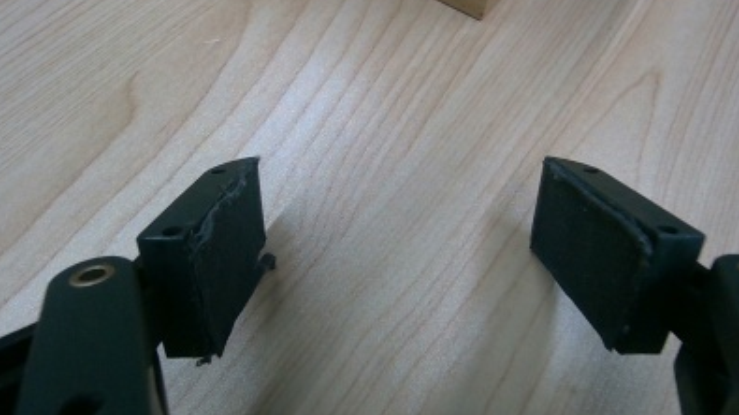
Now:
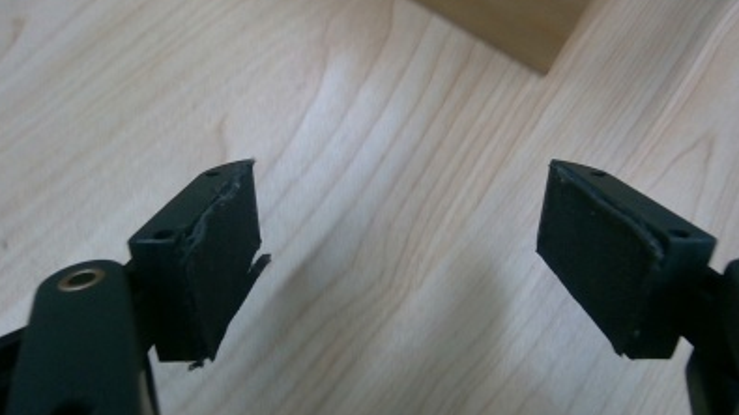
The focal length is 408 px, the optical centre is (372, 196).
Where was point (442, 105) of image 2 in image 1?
[371, 52]
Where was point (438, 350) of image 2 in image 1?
[363, 304]
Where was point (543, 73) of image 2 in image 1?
[479, 18]
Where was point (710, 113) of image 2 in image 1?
[655, 48]
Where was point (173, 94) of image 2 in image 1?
[79, 54]
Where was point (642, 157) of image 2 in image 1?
[586, 94]
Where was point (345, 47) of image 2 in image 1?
[269, 1]
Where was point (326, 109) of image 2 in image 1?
[246, 61]
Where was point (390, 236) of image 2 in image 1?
[311, 186]
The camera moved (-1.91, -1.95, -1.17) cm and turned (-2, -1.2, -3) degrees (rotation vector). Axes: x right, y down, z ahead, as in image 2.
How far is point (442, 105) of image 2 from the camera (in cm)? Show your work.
Match in image 1: (371, 52)
Lens distortion: small
Without the rotation = (371, 52) rotated by (2, 1.2, 3) degrees = (388, 36)
Shift in y = 36 − 105 = -69 px
Pixels from centre = 36 − 196 = -160 px
Depth = (focal length × move down − pixels from centre × move ahead) / shift = (408 × (-1.95) − (-160) × (-1.17)) / (-69) = (-795.6 − 187.2) / (-69) = -982.8 / (-69) = 14.2 cm
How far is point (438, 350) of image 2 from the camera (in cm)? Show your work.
Match in image 1: (363, 304)
Lens distortion: small
Without the rotation = (363, 304) rotated by (2, 1.2, 3) degrees = (366, 288)
Shift in x = 366 − 438 = -72 px
Pixels from centre = 366 − 372 = -6 px
Depth = (focal length × move right − pixels from centre × move ahead) / shift = (408 × (-1.91) − (-6) × (-1.17)) / (-72) = (-779.28 − 7.02) / (-72) = -786.3 / (-72) = 10.9 cm
